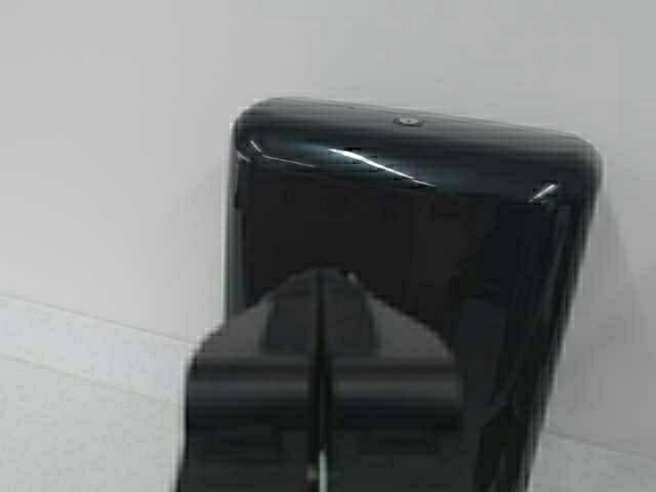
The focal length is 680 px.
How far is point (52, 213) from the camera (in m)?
0.853
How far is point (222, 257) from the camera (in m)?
0.794
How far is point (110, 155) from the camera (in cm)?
79.6
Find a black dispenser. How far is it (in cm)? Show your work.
Location: (411, 226)
Opposite edges: (225, 290), (563, 340)
Apparent span = √((563 − 225)² + (340 − 290)²) = 342 px
Physical span ≈ 29.3 cm
Distance = focal length × physical span ÷ apparent span = 680 × 29.3 ÷ 342 = 58.3 cm
